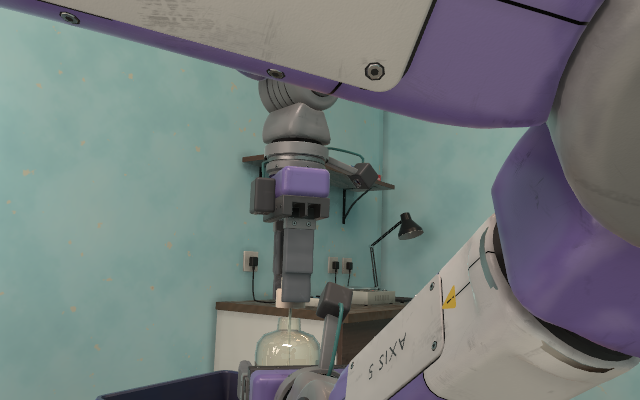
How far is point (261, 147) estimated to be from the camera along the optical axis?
226.5 cm

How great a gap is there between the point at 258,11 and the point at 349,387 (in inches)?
9.10

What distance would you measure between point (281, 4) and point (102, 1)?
0.04 m

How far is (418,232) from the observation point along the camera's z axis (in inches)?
108.72

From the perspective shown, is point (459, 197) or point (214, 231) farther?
point (459, 197)

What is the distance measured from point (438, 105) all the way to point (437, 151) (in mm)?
2918

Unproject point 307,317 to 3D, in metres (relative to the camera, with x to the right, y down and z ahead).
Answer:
(-0.042, 0.394, 1.740)

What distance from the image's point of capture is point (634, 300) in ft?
0.51

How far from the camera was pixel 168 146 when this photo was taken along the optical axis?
73.29 inches

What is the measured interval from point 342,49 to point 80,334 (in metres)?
1.68

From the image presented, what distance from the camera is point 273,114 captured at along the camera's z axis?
1.850 feet

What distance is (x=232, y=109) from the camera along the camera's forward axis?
2133 millimetres

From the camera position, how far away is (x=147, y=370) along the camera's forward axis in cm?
174.4

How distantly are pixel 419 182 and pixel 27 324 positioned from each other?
2.13 m

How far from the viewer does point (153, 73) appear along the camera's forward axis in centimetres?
182.5

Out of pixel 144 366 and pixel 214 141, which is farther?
pixel 214 141

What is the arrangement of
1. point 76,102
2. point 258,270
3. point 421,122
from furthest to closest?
point 421,122 > point 258,270 > point 76,102

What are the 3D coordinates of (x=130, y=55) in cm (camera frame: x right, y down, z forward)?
(-64.1, -48.9, 175.3)

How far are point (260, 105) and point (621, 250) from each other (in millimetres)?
2202

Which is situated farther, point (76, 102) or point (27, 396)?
point (76, 102)

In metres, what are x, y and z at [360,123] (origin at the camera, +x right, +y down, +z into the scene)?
(0.231, -0.437, 2.960)

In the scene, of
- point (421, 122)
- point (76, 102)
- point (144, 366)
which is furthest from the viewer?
point (421, 122)

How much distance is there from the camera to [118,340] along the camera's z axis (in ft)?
5.46
